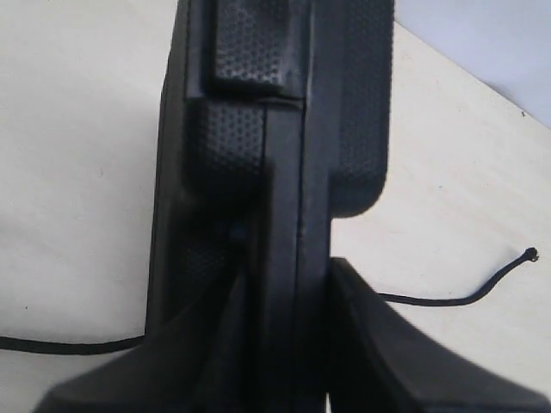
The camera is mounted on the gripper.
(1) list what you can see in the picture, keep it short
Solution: black textured structure, black cord, pale surface
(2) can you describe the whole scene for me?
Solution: a dark, partly blurry black structure with dimpled, textured panels fills the middle of the view, likely part of the gripper. behind it is a pale, off-white surface with a thin black cord showing on both sides. the upper right corner past the edge of the surface is a light grey.
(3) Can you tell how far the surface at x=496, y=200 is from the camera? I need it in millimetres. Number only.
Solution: 507
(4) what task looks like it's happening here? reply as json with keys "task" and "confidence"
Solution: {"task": "possibly handling or picking up a black cord on a pale surface", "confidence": "low"}
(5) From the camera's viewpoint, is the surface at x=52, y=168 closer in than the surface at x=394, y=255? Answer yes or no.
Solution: Yes.
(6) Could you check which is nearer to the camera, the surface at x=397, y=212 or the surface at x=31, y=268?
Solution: surface at x=31, y=268
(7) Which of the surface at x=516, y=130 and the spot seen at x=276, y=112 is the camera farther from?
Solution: surface at x=516, y=130
